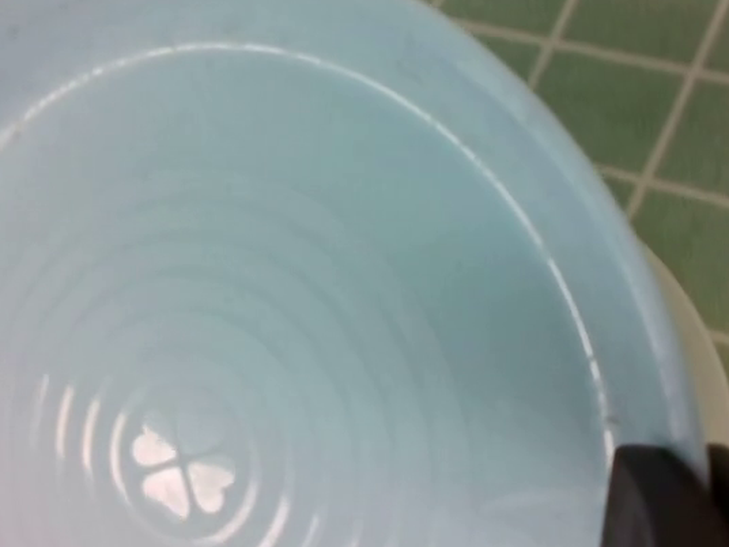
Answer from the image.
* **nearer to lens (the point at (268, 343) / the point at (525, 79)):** the point at (268, 343)
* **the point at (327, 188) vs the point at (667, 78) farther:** the point at (667, 78)
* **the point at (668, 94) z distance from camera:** 11.3 in
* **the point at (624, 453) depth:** 4.4 in
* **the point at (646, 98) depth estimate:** 11.3 in
